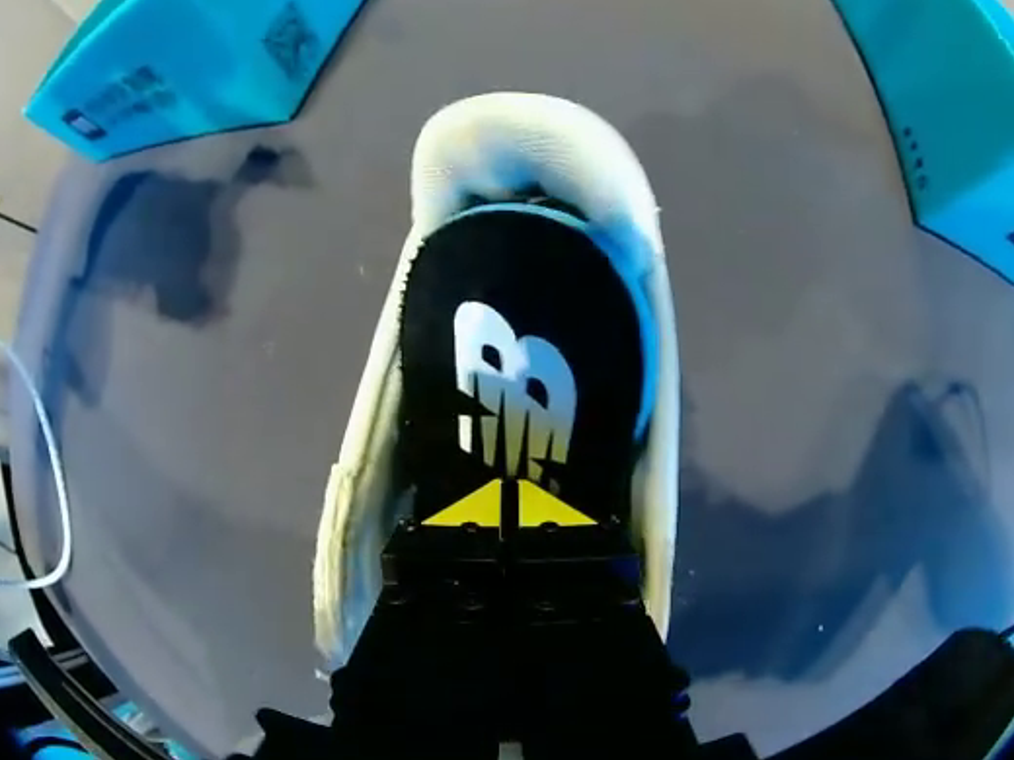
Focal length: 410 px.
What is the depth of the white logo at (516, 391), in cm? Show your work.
Real size ≈ 2.7 cm
Edge pixels: (461, 391), (576, 391)
Size in pixels = 576 − 461 = 115 px
Depth = focal length × real size / size in pixels = 410 × 2.7 / 115 = 9.6 cm
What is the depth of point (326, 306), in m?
0.188
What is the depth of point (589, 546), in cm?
7.3
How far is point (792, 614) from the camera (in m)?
0.136
